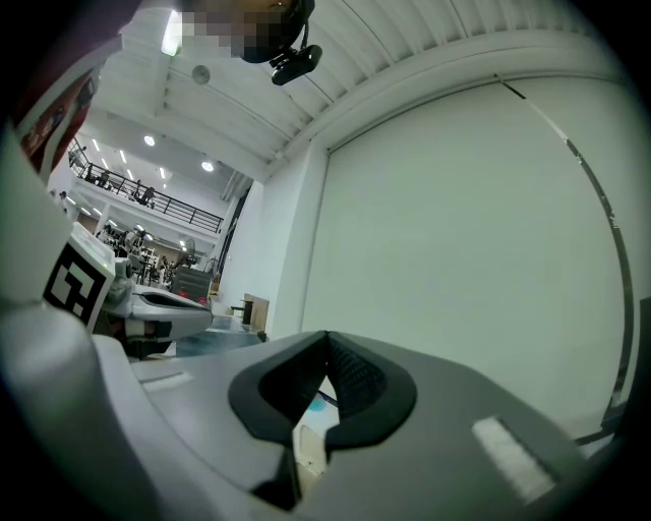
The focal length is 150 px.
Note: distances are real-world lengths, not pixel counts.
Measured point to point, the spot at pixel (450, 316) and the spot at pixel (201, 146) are two hundred eighty-six centimetres apart.
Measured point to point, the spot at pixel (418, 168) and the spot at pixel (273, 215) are one hundred twenty-seven centimetres apart.
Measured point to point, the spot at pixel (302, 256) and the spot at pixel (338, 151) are one hundred fourteen centimetres apart.
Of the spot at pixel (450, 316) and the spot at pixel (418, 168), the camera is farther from the spot at pixel (418, 168).
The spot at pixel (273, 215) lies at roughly one hundred forty-four centimetres from the camera.
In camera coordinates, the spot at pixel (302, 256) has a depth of one hundred eleven centimetres.
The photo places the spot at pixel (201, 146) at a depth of one hundred forty-two centimetres.
